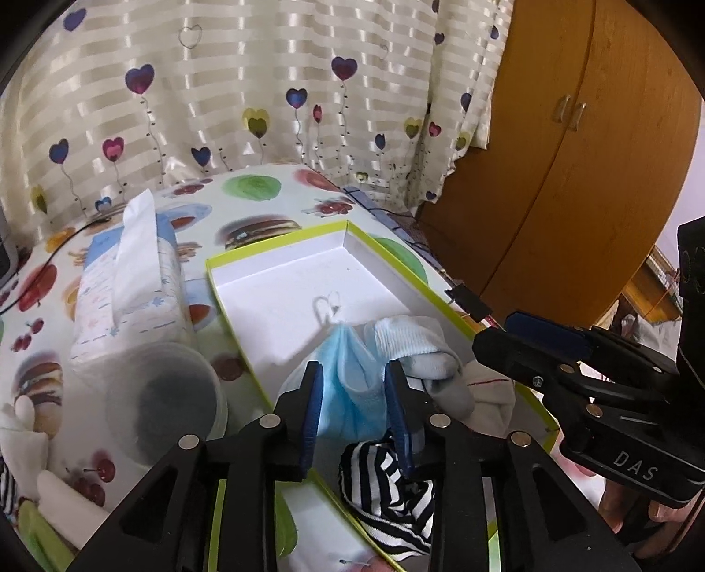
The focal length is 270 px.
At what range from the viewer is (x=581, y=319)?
0.637 meters

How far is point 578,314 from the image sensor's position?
2.124 feet

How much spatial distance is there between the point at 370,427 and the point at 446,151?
0.847m

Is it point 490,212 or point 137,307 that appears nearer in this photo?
point 137,307

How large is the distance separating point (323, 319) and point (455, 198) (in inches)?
33.83

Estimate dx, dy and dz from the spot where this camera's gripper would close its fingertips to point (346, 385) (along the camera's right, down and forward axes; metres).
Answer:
(-0.003, 0.012, 0.012)

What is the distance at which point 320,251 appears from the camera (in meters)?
0.280

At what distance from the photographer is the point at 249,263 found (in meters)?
0.232

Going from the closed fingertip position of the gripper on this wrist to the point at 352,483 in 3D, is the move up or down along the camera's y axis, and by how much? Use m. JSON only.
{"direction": "down", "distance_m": 0.061}

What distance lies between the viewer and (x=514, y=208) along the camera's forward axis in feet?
2.377

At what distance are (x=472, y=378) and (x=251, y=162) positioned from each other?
596 mm

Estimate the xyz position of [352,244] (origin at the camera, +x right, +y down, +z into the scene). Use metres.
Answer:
(0.000, -0.058, 0.283)

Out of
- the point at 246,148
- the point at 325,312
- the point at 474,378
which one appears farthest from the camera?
the point at 246,148

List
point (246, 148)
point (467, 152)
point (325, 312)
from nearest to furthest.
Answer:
point (325, 312), point (246, 148), point (467, 152)

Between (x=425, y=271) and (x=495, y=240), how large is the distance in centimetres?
68.9

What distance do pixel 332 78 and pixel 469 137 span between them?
0.477 meters

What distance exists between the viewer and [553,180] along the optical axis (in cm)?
58.0

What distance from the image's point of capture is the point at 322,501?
12.9 centimetres

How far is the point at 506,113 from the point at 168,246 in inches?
36.80

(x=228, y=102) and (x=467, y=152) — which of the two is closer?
(x=228, y=102)

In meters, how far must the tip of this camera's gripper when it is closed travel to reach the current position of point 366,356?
0.026

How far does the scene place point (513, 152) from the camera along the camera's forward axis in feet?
2.128

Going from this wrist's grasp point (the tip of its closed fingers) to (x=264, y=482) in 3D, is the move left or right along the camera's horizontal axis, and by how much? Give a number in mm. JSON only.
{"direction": "left", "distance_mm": 22}

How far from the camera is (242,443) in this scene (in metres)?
0.066

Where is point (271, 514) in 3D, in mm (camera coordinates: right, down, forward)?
(-20, 53, 49)

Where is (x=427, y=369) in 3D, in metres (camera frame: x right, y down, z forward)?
(0.042, 0.039, 0.144)

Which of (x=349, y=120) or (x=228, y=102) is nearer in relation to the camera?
(x=228, y=102)
